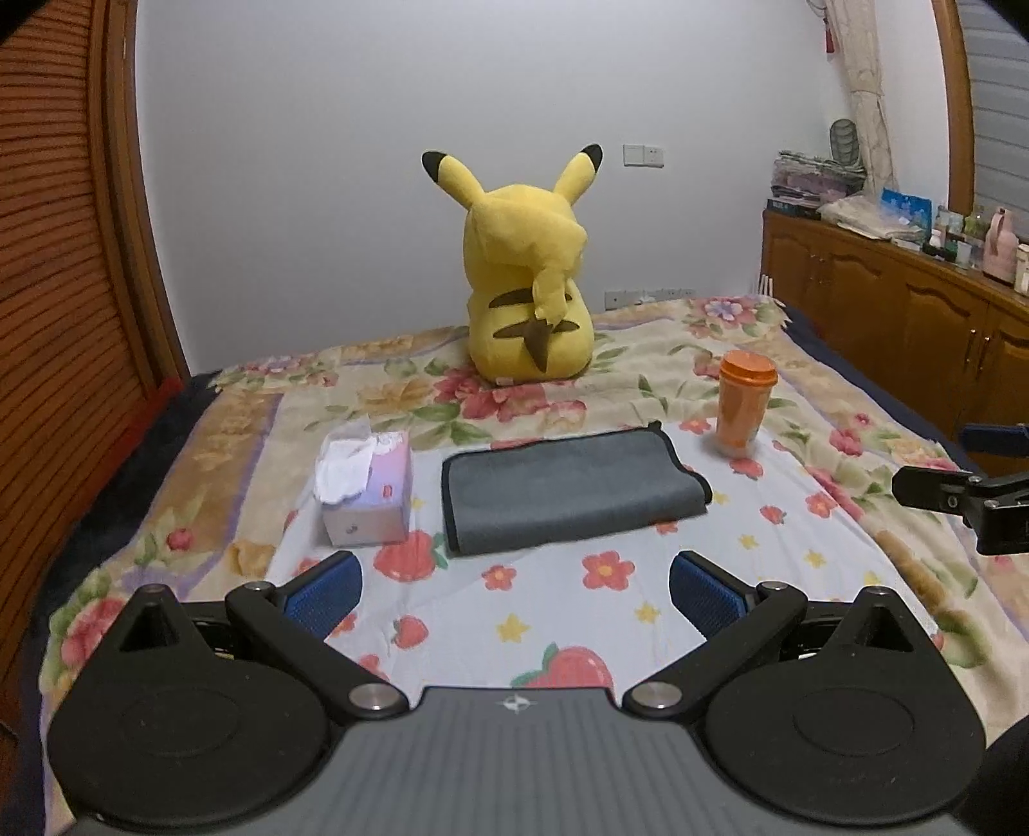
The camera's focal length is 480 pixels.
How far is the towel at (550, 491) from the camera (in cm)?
58.9
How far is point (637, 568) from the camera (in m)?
0.47
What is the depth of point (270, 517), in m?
0.58
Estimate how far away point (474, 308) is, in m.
0.89
